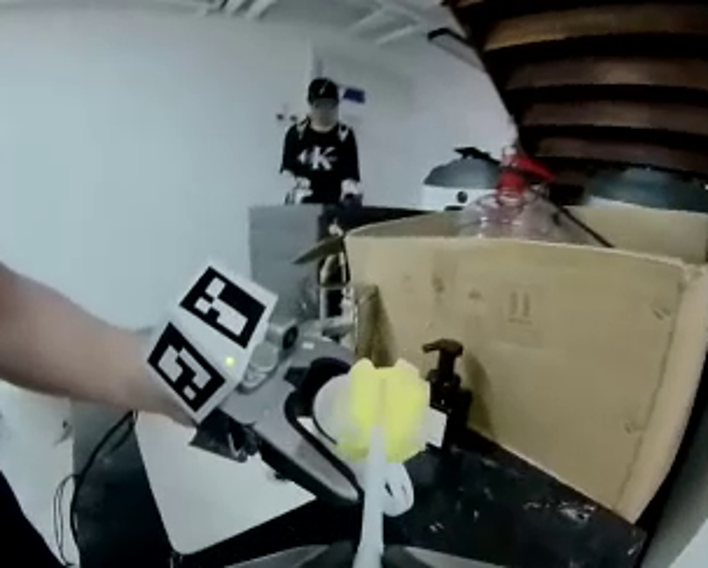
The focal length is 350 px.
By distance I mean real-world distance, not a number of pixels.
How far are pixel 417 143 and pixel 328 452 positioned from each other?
3.39 m

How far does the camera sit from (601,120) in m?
1.69

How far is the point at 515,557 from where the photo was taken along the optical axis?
0.24 metres

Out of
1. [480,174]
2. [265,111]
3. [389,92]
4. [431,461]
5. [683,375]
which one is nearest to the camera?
[683,375]

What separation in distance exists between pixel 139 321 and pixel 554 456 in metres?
2.45

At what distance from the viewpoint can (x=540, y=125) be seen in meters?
1.99

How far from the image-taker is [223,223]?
240.8 centimetres

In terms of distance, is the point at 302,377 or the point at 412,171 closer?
the point at 302,377

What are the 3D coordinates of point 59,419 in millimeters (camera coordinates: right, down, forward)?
(-1565, 617, 1453)

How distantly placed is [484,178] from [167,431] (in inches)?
53.15

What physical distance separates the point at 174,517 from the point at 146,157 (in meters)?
2.33

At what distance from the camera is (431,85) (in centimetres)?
320.0

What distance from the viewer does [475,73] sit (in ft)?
11.08

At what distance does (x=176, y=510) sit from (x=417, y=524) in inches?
9.85

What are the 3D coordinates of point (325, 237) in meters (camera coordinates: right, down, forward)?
(-0.075, -0.126, 0.960)

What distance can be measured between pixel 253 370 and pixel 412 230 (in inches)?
23.22

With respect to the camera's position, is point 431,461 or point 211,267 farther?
point 431,461

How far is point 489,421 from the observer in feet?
1.40

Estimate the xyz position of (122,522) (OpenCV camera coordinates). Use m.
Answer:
(-0.239, 0.223, 0.263)

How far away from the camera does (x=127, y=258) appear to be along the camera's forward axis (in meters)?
2.07

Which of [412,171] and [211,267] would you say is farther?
[412,171]

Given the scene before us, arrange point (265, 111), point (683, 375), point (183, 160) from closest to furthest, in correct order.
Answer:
point (683, 375) < point (183, 160) < point (265, 111)

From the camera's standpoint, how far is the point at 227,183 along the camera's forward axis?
2394 mm
